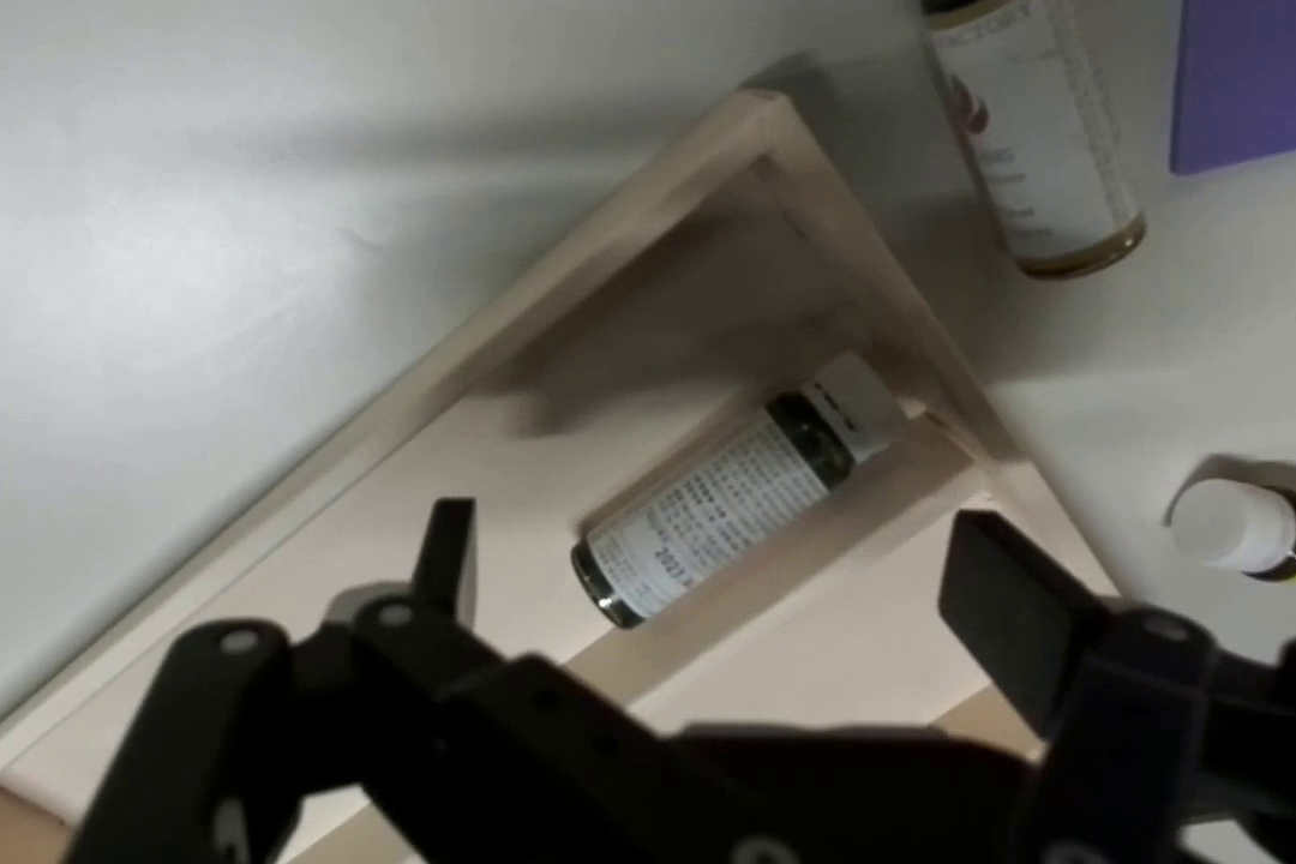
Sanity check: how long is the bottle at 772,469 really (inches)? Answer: 3.1 inches.
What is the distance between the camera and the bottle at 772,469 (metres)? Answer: 0.189 metres.
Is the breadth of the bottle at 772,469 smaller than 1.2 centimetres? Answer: No.
